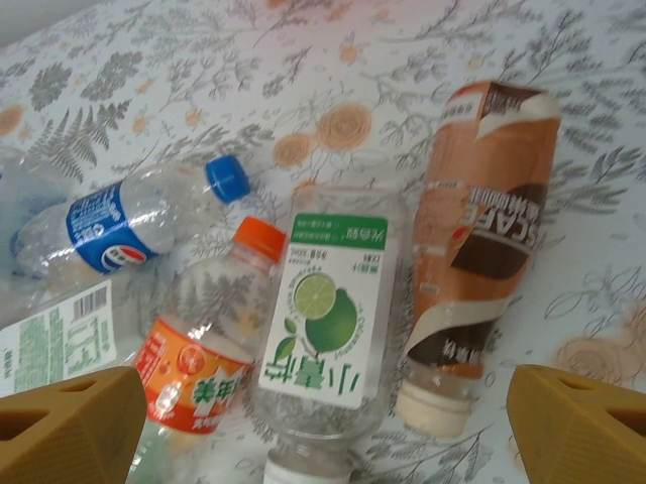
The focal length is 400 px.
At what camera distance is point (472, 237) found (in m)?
0.171

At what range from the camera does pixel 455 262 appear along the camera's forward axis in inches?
6.87

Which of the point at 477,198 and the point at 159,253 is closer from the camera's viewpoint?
the point at 477,198

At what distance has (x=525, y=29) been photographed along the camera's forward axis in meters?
0.260

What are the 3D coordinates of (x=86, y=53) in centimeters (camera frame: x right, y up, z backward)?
(-25.5, 20.1, -42.2)

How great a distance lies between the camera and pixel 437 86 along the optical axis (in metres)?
0.267

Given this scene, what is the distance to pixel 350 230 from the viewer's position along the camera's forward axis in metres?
0.206

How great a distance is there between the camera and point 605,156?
0.217 meters

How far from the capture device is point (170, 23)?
15.40 inches

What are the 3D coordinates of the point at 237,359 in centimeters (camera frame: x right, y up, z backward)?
(-4.5, -6.2, -20.6)

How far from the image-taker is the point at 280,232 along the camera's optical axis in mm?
226

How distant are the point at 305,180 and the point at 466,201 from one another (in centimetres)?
12.9

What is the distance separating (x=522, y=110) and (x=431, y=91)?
0.102 metres

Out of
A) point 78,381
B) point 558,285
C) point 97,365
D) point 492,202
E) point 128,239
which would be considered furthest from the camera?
point 128,239

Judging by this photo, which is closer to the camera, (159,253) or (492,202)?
(492,202)

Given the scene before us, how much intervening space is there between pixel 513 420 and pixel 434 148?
0.139 meters

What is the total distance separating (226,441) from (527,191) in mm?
210

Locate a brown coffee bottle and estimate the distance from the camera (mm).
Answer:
(485, 251), 170 mm

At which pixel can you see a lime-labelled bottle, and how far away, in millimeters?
[327, 323], 194 millimeters
